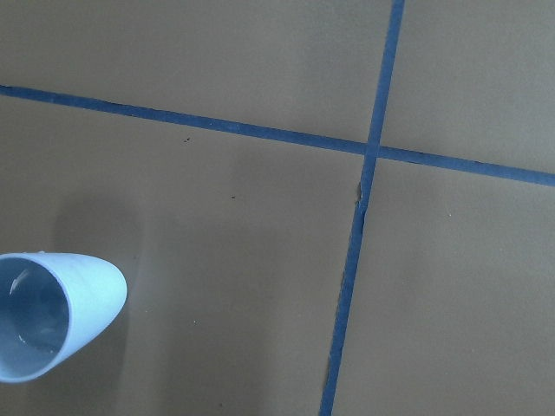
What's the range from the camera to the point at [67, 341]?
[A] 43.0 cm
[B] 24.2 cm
B
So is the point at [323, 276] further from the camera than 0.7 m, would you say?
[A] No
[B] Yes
A
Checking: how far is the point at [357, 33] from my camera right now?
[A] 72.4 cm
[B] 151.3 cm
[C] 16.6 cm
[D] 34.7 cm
D
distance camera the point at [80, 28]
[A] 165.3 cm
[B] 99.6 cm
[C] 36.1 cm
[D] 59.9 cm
C
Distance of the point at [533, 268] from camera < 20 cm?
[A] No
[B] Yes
A
